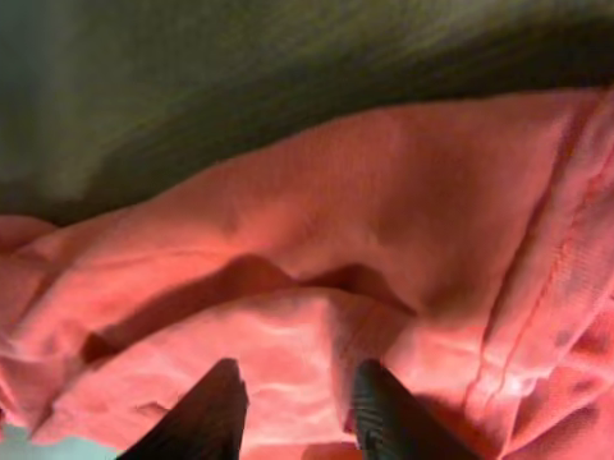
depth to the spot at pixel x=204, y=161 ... 154mm.
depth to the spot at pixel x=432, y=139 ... 89mm.
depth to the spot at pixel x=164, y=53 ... 143mm.
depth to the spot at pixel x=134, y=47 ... 149mm.
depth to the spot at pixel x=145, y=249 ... 135mm.
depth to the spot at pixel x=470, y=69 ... 103mm.
